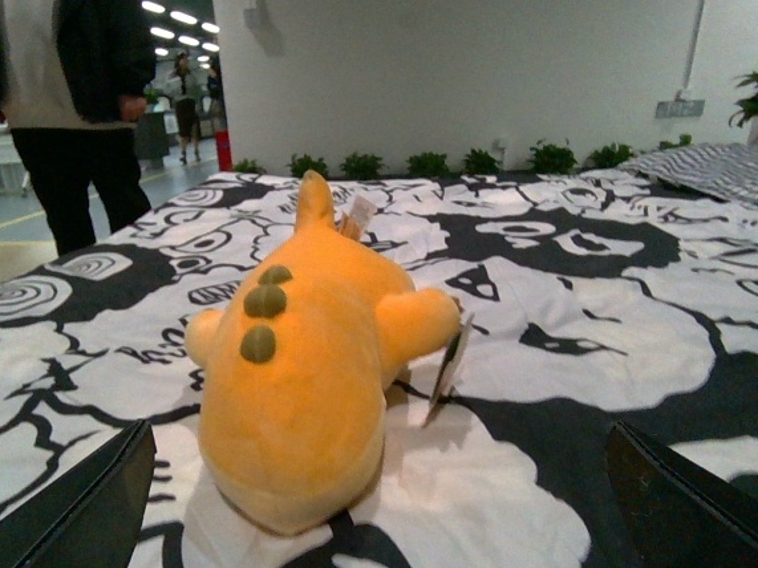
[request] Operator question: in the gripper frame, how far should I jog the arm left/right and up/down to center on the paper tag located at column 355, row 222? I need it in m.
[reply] right by 0.008 metres, down by 0.067 metres
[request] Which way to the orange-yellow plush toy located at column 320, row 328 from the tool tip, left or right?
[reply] left
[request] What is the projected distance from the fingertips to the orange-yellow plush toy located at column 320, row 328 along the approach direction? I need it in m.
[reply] about 0.155 metres
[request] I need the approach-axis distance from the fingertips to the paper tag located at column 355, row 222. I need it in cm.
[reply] about 32.0 centimetres
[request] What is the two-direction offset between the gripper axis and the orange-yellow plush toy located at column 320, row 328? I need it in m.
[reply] left by 0.015 metres, down by 0.066 metres
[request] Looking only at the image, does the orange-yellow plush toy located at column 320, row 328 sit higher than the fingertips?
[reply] yes
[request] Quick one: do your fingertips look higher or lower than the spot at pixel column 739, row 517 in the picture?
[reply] higher
